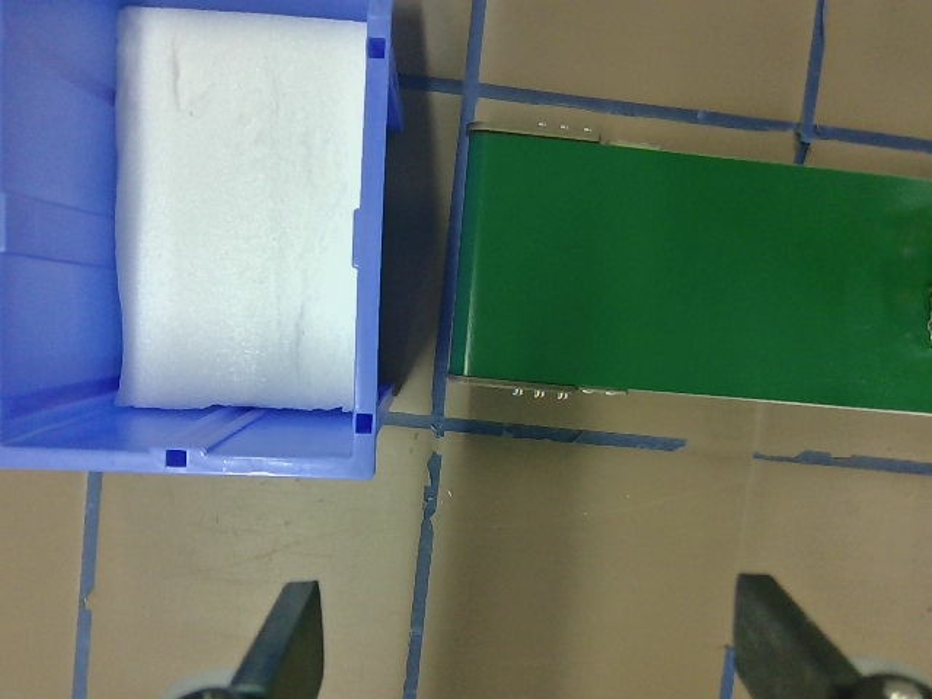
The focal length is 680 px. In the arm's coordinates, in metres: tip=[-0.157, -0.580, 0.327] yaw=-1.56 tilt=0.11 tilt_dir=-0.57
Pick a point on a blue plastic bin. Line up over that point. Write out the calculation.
Blue plastic bin: pixel (63, 421)
Going straight down, the gripper lands at: (464, 421)
Error right in the picture ≈ -0.237 m
Error up in the picture ≈ 0.018 m
Picture right, in the arm's axes = (cos(yaw), sin(yaw)) = (cos(-1.56), sin(-1.56)) = (0.011, -1.000)
Picture up, in the arm's axes = (-sin(yaw), cos(yaw)) = (1.000, 0.011)
Move = error right · picture right + error up · picture up = -0.237 · (0.011, -1.000) + 0.018 · (1.000, 0.011) = (0.015, 0.237) m
Goal = tip + move = (-0.157, -0.580) + (0.015, 0.237) = (-0.142, -0.343) m
Distance to move = √(0.015² + 0.237²) = 0.237 m
Lined up already (within 0.02 m)? 0.237 ≥ 0.02, so no
